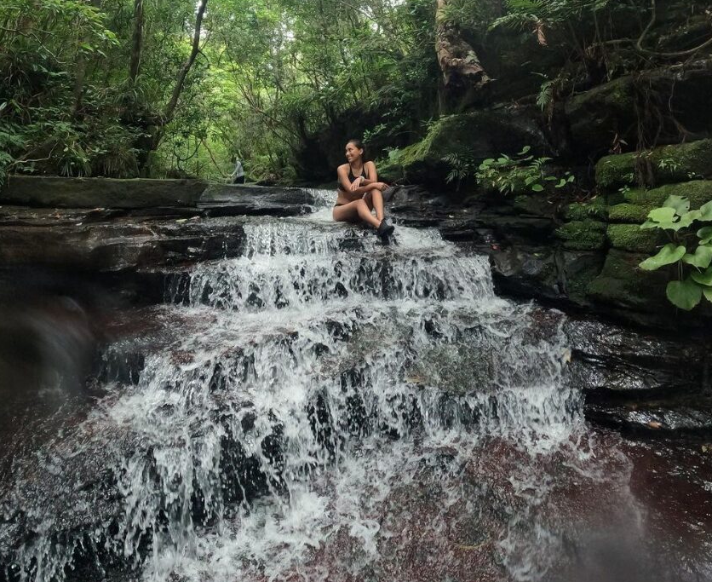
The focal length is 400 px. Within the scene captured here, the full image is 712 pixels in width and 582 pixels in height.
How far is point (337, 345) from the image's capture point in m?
4.32

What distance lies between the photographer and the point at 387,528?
2936 millimetres

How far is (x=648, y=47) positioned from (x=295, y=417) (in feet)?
20.2

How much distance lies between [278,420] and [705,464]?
3617mm

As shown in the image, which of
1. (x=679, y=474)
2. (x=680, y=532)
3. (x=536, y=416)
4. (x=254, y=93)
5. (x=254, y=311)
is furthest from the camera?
(x=254, y=93)

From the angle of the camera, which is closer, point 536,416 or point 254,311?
point 536,416

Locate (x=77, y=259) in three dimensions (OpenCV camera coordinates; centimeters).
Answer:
(-335, -38, 481)

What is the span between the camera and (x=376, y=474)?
11.2 feet

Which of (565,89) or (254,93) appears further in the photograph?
(254,93)

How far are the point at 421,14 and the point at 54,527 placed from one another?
962 cm

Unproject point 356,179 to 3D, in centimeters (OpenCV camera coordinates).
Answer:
(1, -187, 665)

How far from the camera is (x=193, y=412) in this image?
11.4 feet

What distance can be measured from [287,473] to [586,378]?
306cm

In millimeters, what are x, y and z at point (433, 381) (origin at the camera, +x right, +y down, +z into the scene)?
(771, 901, 3965)

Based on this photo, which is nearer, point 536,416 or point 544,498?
point 544,498

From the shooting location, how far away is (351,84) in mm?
10473

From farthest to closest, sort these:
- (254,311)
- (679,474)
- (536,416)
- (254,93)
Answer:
1. (254,93)
2. (254,311)
3. (536,416)
4. (679,474)

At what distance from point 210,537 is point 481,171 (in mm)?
5849

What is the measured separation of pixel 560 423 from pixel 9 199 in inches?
282

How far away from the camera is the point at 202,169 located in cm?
1190

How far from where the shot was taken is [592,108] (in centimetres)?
517

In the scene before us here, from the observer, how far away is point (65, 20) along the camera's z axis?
5647mm

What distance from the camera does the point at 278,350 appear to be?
4.09m
